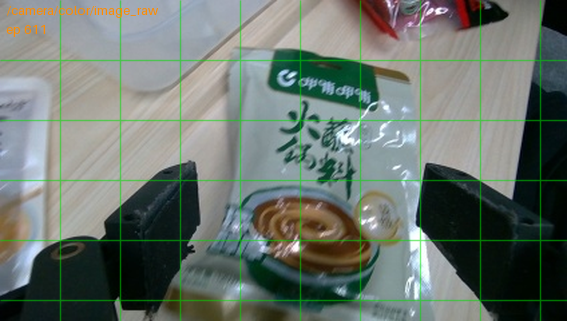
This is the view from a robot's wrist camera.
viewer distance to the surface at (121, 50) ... 0.19 m
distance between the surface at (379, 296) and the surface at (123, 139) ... 0.16 m
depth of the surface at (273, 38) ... 0.22 m
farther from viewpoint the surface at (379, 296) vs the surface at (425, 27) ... The surface at (425, 27)
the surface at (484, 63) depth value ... 0.23 m
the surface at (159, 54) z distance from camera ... 0.19 m
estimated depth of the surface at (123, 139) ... 0.17 m
